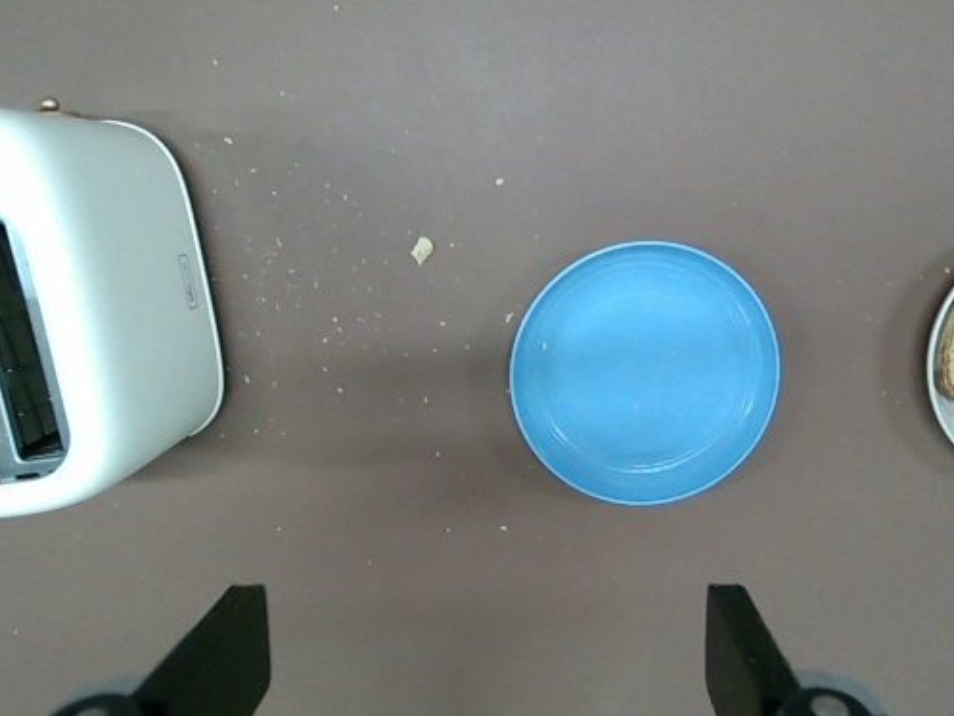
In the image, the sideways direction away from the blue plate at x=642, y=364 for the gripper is left.
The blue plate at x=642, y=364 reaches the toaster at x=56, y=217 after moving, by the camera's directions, 33 centimetres left, 9 centimetres up and 18 centimetres back.
